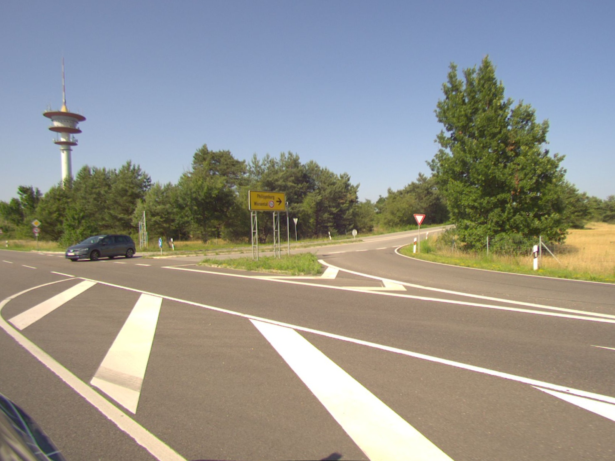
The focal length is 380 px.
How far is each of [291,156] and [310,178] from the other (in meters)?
5.10

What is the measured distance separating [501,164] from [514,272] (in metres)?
6.40

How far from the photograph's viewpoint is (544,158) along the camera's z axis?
60.5 feet

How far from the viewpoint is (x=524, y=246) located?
1851 cm

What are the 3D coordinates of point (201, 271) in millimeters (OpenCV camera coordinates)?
(-4269, 1612, 15708)

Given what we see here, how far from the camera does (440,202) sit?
228 ft

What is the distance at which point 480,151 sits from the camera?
62.1ft

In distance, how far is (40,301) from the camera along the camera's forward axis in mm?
9074

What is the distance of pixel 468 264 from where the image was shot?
17.6 m

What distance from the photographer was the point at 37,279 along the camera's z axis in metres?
14.0

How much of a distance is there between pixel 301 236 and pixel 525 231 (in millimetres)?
33674

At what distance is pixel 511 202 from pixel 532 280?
1163 cm

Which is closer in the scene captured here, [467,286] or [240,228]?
[467,286]

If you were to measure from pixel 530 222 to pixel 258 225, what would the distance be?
98.8 ft

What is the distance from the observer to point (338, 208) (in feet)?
193

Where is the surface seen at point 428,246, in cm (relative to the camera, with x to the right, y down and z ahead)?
(869, 114, 2722)

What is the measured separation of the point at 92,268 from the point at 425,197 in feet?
208

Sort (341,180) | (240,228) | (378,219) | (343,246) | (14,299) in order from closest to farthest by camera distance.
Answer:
(14,299), (343,246), (240,228), (378,219), (341,180)

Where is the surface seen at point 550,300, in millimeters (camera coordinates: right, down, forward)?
(5223, 1466, 8015)

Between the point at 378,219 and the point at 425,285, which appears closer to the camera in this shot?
the point at 425,285

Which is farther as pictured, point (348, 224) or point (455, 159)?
point (348, 224)

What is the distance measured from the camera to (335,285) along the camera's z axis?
10.9 metres

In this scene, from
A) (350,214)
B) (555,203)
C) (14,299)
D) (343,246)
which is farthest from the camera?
(350,214)
